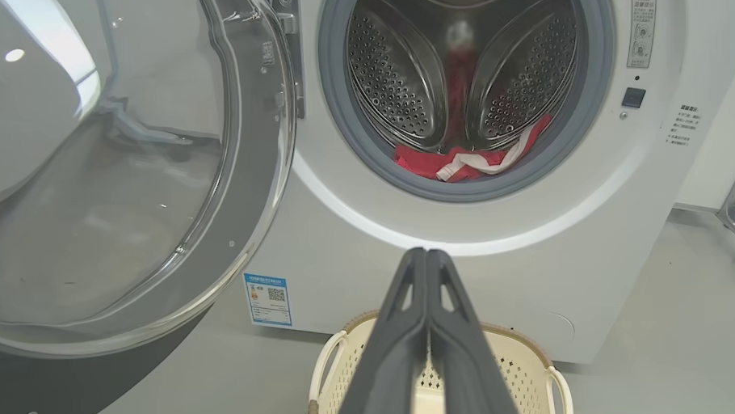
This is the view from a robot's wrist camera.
Query: What's the depth to the spot at pixel (312, 225) in centimeters? Just the number.
Result: 54.4
Query: What's the depth to the spot at pixel (423, 149) in centimeters? Just the number.
Result: 52.5
Query: What's the depth to the spot at pixel (396, 77) in centimeters? Just the number.
Result: 54.7
Query: What's the depth to the spot at pixel (383, 2) in centimeters? Just the number.
Result: 48.2
Query: What's the depth to the spot at pixel (398, 81) in centimeters? Just the number.
Result: 54.9
Query: What's the depth to the spot at pixel (596, 271) in centimeters? Just the number.
Result: 50.8
Query: How far is the spot at pixel (676, 137) from me, looking through this camera in centimeters? Just the number.
Result: 39.4
Query: How much is the distance from the spot at pixel (676, 137) to the spot at pixel (423, 149) in centimeters? Just the number.
Result: 29.6
